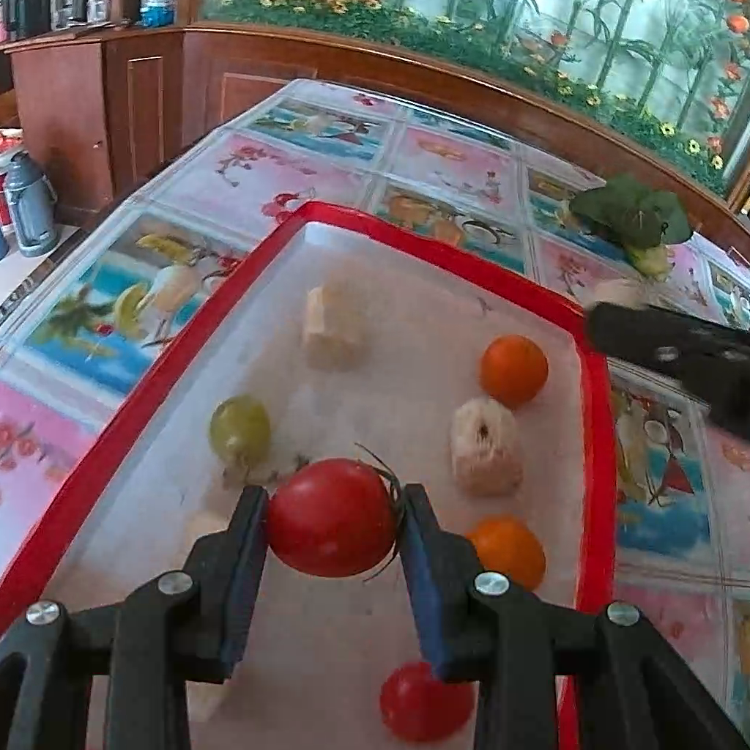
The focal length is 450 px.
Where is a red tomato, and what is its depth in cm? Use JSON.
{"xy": [332, 516], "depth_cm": 10.1}
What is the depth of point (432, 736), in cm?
10.6
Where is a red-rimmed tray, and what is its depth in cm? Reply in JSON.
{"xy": [599, 434], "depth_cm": 19.5}
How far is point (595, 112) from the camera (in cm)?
92.6
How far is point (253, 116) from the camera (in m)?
0.390
